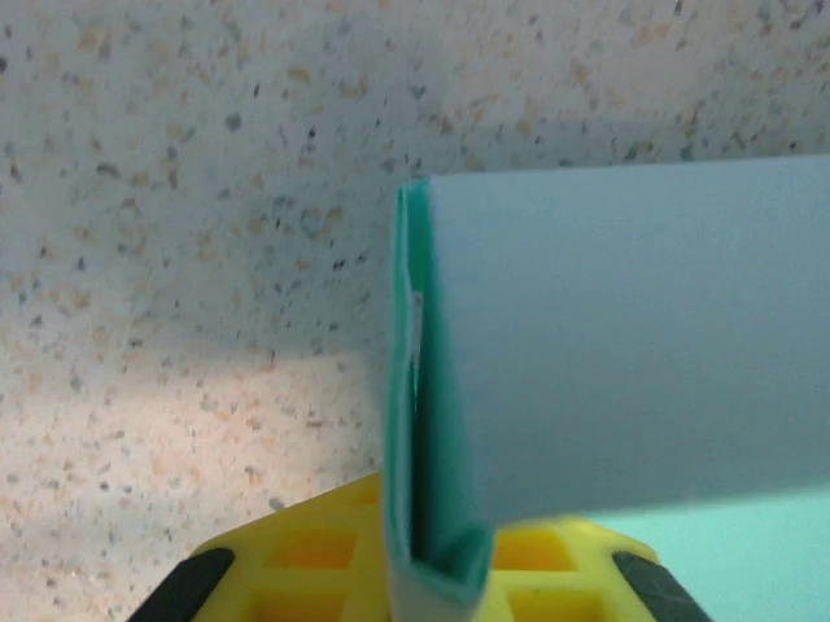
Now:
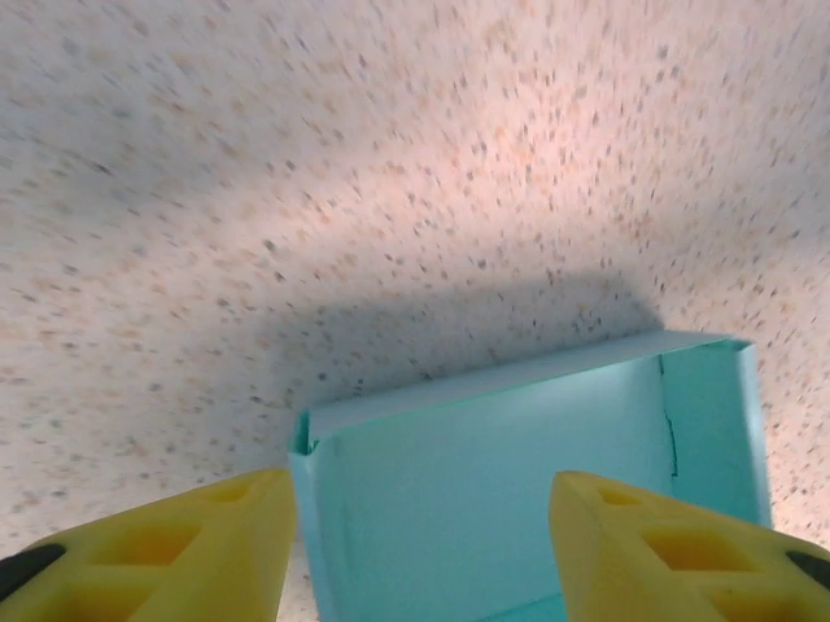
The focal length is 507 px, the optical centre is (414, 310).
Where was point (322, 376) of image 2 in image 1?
[232, 121]
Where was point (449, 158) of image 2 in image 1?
out of view
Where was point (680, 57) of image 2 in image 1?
out of view
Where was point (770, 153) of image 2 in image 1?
out of view
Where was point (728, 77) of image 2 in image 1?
out of view
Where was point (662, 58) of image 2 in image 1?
out of view
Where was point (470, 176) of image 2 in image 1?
out of view
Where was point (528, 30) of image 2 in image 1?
out of view
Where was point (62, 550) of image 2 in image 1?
on the gripper
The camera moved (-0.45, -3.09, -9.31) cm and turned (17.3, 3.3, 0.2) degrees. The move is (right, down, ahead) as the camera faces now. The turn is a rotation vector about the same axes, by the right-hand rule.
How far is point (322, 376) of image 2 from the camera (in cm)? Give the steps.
Match in image 1: (232, 121)
Lens distortion: small
Corrected for the turn = (232, 121) rotated by (-17.3, -3.3, -0.2) degrees = (210, 281)
Disparity in x = 210 - 322 = -112 px
Pixels from centre = 210 - 414 = -204 px
Depth = (focal length × move right - pixels from centre × move ahead) / disparity = (507 × (-0.45) - (-204) × (-9.31)) / (-112) = (-228.15 - 1899.24) / (-112) = -2127.39 / (-112) = 19.0 cm
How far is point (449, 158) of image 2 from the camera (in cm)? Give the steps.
Match in image 1: out of view, so can't triangulate
Depth ≈ 18.9 cm
